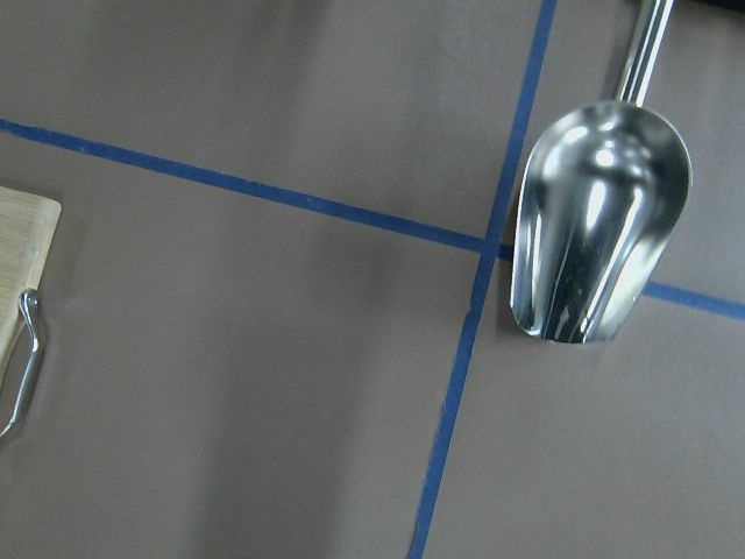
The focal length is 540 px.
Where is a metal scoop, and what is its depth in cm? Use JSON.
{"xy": [607, 181], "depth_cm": 33.1}
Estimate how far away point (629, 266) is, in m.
0.33
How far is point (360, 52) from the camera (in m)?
0.37
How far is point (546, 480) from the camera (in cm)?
34.5
